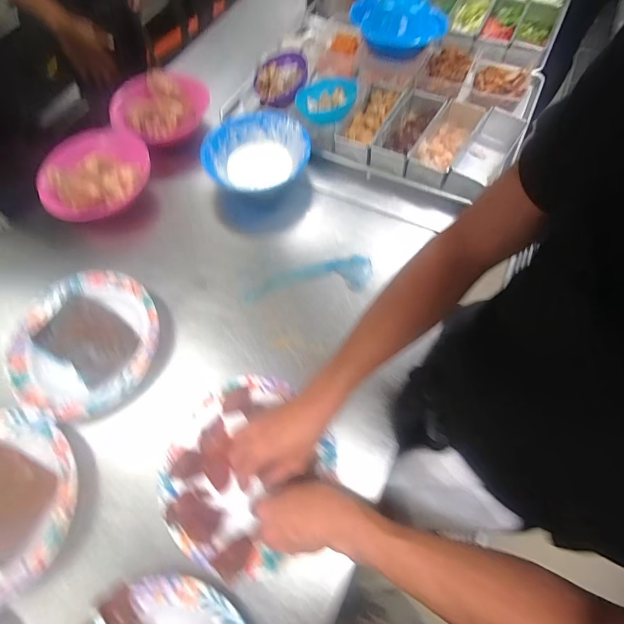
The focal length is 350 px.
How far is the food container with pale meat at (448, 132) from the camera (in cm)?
74.3
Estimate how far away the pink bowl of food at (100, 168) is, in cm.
70.8
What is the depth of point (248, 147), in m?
0.70
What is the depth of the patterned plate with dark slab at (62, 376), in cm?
59.3
